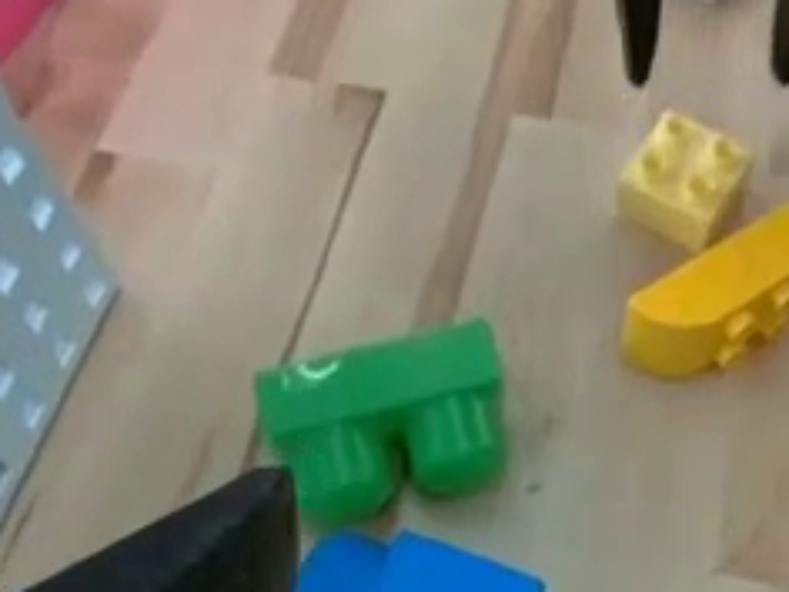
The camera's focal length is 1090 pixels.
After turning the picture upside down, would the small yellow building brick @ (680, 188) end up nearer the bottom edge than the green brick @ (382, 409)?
yes
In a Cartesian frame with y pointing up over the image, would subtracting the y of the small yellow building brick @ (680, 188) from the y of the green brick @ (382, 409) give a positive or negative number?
negative
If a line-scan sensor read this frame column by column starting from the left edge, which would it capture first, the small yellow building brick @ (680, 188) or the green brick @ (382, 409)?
the green brick
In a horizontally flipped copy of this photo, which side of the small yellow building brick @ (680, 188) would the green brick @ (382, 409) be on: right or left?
right
